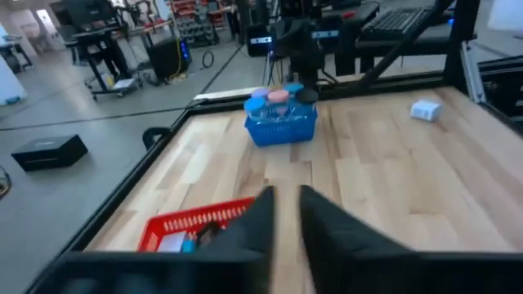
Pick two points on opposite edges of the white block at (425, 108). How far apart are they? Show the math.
Actual span ≈ 4.6 cm
Edge pixels: (422, 120), (428, 100)
Apparent span = √((428 − 422)² + (120 − 100)²) = 21 px
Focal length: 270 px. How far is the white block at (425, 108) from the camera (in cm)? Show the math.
Depth = focal length × actual span ÷ apparent span = 270 × 4.6 ÷ 21 = 59.1 cm
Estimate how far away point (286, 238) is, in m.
0.365
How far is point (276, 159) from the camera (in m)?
0.531
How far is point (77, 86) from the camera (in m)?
4.965
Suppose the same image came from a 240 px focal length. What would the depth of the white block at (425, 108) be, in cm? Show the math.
Depth = focal length × actual span ÷ apparent span = 240 × 4.6 ÷ 21 = 52.6 cm
